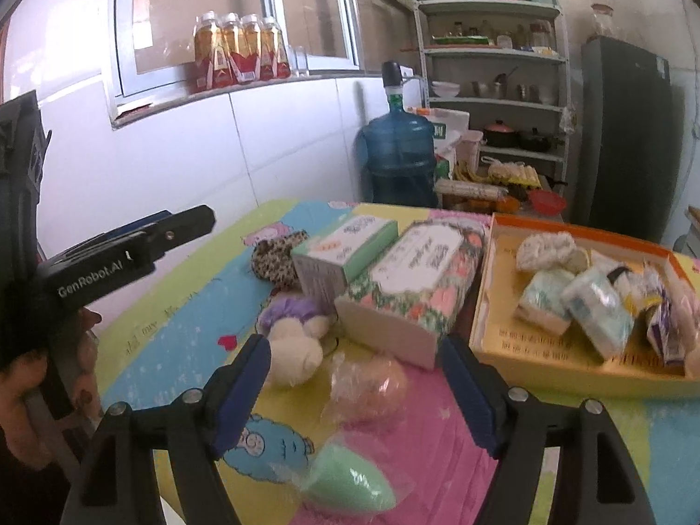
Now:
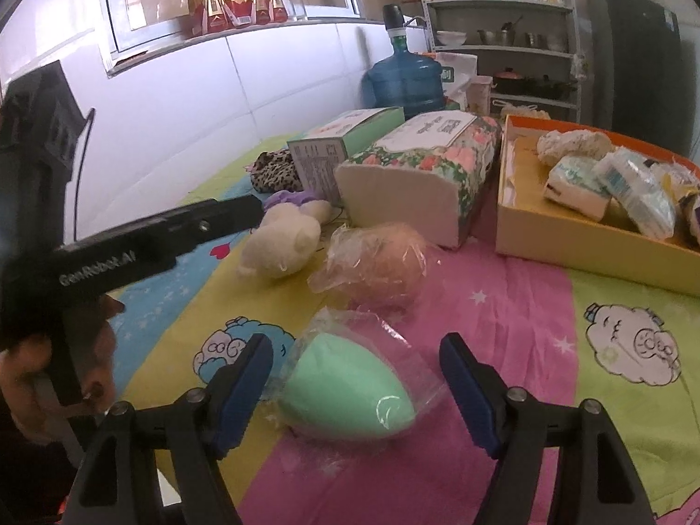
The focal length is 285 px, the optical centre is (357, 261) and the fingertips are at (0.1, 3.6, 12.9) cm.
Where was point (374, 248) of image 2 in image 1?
[367, 387]
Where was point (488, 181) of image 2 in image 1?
[468, 298]
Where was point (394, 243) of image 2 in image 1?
[383, 382]
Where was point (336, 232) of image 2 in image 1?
[335, 359]
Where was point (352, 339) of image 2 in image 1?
[350, 449]
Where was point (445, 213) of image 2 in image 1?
[425, 351]
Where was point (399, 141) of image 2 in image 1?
[392, 277]
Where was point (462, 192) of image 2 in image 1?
[441, 336]
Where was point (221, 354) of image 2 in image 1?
[241, 443]
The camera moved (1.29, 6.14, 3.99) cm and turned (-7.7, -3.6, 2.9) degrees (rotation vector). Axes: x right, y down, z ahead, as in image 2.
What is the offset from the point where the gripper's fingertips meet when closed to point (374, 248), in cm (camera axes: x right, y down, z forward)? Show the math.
In image 1: (367, 387)
Lens distortion: too large to triangulate
Estimated depth ~ 13.5 cm
Right of the camera = (x - centre x) * depth / focal length = (374 - 357) * 13.5 / 285 = 0.8 cm
Down from the camera = (y - centre y) * depth / focal length = (248 - 261) * 13.5 / 285 = -0.6 cm
Offset = (right, down, depth) - fingertips = (0.8, -0.6, 13.5) - (0.1, 3.6, 12.9) = (0.7, -4.2, 0.6) cm
Between the fingers? no
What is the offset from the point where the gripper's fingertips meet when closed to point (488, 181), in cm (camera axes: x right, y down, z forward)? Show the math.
In image 1: (468, 298)
Lens distortion: too large to triangulate
Estimated depth ~ 19.7 cm
Right of the camera ~ 10.2 cm
Down from the camera ~ -6.2 cm
Offset = (right, down, depth) - fingertips = (10.2, -6.2, 19.7) - (0.1, 3.6, 12.9) = (10.1, -9.8, 6.8) cm
Between the fingers? no
